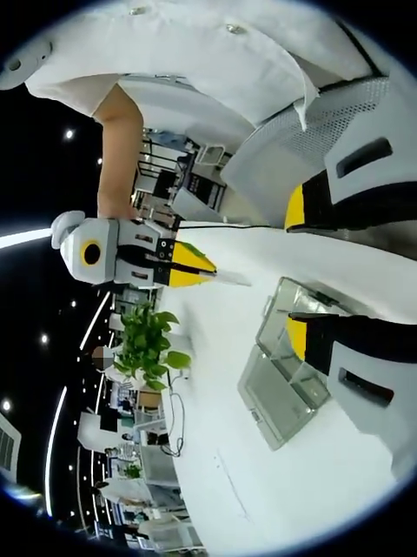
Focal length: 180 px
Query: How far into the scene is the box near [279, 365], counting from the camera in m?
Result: 0.223 m
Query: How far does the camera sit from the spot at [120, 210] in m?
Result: 0.231 m
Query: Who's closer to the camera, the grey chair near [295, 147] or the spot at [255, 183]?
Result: the grey chair near [295, 147]
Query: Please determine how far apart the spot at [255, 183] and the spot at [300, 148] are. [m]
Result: 0.123 m
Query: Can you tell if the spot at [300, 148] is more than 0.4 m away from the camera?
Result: no
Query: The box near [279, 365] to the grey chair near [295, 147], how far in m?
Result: 0.294 m
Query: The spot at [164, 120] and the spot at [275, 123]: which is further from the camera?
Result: the spot at [164, 120]
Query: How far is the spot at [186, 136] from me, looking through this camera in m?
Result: 2.175 m
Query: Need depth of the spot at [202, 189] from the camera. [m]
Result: 2.866 m
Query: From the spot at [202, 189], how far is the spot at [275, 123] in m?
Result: 2.988 m
